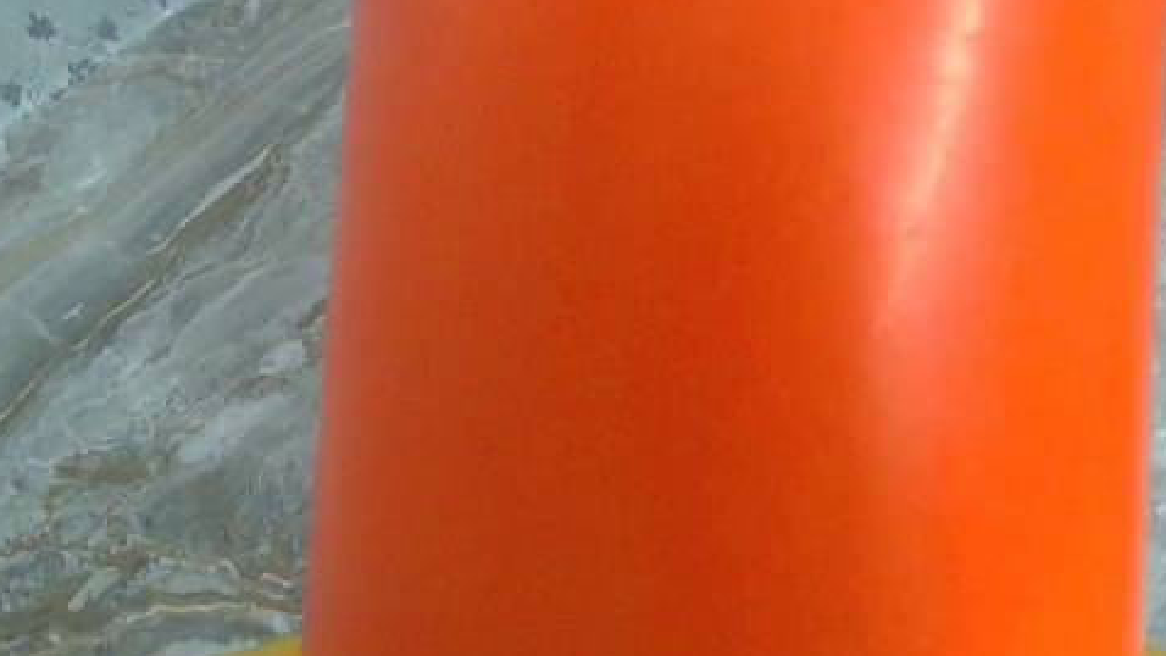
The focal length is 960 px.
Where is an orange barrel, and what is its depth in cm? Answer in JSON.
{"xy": [728, 549], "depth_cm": 4.7}
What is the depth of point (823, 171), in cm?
4.7
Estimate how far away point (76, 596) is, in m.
0.297
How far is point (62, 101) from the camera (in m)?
0.427
